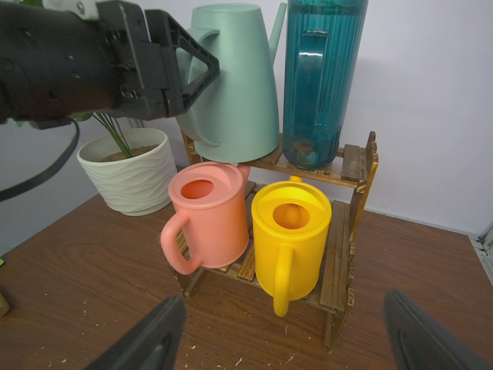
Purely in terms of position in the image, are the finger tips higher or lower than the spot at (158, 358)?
higher
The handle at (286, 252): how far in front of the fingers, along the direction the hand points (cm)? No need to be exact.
~9 cm
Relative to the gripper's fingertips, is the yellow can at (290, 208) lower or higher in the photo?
higher
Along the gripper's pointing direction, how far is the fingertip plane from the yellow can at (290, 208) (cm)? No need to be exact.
~15 cm
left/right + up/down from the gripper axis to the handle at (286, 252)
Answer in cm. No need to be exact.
1 cm to the right / 6 cm down
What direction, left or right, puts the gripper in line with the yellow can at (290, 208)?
right
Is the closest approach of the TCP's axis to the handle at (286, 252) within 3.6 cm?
no
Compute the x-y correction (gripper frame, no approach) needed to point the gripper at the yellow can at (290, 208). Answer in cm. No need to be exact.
1 cm to the right / 5 cm down
